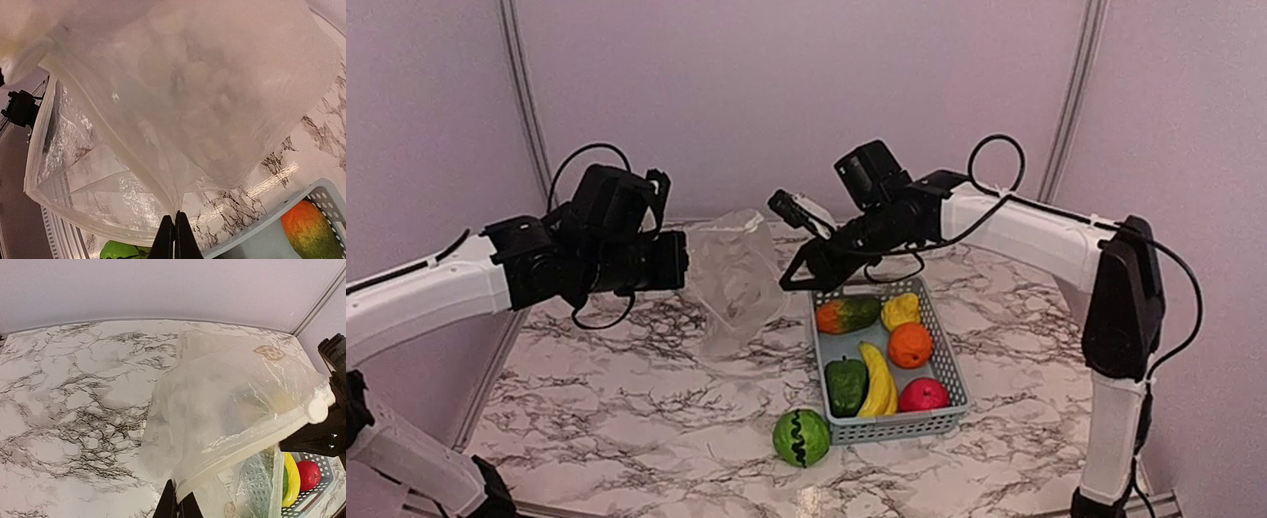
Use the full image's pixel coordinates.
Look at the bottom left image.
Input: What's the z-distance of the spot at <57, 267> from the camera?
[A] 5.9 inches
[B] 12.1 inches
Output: B
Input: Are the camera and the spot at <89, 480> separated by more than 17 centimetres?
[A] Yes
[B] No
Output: A
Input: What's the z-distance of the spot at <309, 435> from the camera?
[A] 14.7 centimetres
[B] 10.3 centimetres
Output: A
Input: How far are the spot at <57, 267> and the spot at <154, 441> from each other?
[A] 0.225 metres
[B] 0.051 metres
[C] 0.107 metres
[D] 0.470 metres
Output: D
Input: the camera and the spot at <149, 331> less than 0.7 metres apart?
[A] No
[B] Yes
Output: B
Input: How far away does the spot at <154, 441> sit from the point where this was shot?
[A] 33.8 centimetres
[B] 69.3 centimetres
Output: A
